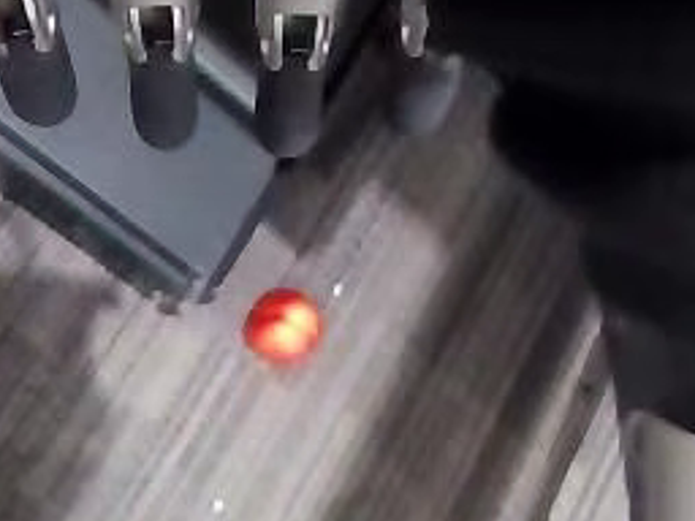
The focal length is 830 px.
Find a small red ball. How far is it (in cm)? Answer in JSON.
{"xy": [283, 329], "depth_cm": 65.4}
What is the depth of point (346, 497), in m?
0.729
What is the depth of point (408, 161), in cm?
76.5
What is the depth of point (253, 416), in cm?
69.3
